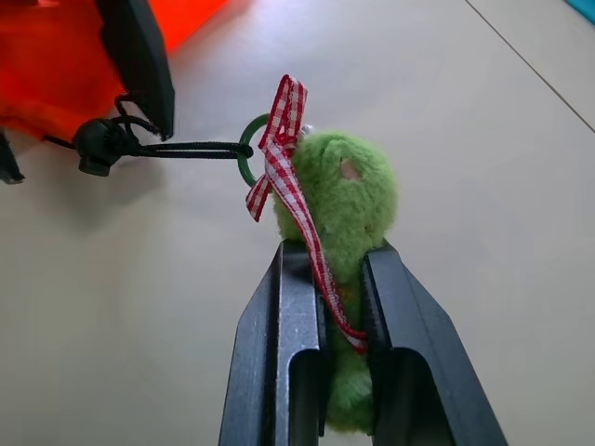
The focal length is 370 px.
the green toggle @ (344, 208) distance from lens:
78 millimeters
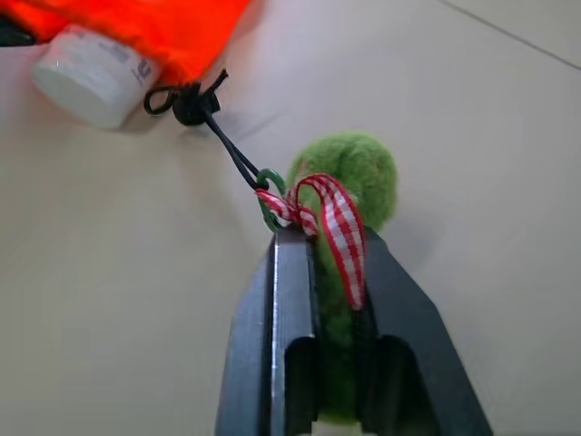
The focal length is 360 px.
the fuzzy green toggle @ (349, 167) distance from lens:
93 millimeters
